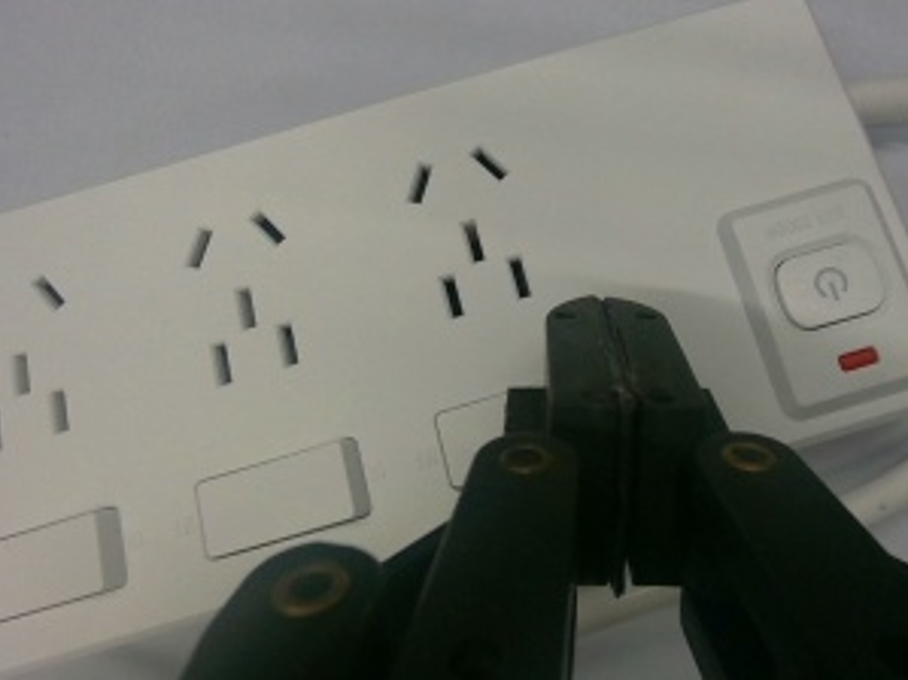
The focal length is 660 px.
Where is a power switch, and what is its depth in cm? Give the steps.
Location: (827, 277)
Opposite edges: (782, 298), (879, 271)
Apparent size = √((879 − 782)² + (298 − 271)²) = 101 px
True size ≈ 1.7 cm
Distance from the camera = focal length × true size / apparent size = 660 × 1.7 / 101 = 11.1 cm
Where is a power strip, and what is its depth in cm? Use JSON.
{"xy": [223, 341], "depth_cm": 12.1}
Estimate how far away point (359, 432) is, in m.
0.116
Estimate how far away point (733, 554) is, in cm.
6.2
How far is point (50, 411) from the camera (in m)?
0.121
